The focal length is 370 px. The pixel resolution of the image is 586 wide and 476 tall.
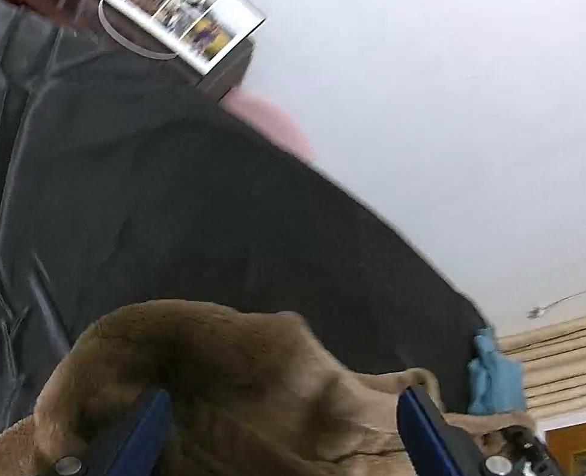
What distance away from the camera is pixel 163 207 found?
0.223 meters

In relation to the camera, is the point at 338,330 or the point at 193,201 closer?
the point at 193,201

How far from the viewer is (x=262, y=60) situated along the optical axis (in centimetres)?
83.5

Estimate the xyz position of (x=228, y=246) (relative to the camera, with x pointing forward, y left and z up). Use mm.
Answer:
(253, 45, -5)

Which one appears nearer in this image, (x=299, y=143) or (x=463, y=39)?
(x=463, y=39)

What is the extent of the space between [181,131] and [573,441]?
61.90 inches

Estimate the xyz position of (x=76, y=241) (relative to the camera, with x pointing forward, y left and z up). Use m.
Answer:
(0.171, 0.114, 0.001)

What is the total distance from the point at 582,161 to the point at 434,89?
47.7 cm

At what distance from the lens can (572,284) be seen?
107.0cm

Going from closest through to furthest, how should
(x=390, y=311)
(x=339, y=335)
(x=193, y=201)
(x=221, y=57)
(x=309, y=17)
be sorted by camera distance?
1. (x=193, y=201)
2. (x=339, y=335)
3. (x=390, y=311)
4. (x=221, y=57)
5. (x=309, y=17)

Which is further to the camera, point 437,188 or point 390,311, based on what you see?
point 437,188

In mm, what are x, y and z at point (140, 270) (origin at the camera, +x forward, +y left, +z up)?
(195, 86, -16)

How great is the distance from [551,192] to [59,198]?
3.733ft

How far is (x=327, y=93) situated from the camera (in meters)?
0.872

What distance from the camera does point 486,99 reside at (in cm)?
77.5

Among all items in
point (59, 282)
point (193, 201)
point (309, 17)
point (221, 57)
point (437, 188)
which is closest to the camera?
point (59, 282)

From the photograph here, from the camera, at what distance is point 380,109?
2.869 ft

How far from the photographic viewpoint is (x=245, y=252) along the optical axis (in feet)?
0.863

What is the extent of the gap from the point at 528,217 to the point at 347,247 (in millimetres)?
896

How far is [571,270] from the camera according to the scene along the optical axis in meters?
1.035

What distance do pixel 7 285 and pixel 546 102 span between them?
1038 mm

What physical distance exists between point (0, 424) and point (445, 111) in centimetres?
97.6

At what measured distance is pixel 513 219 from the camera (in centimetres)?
98.7
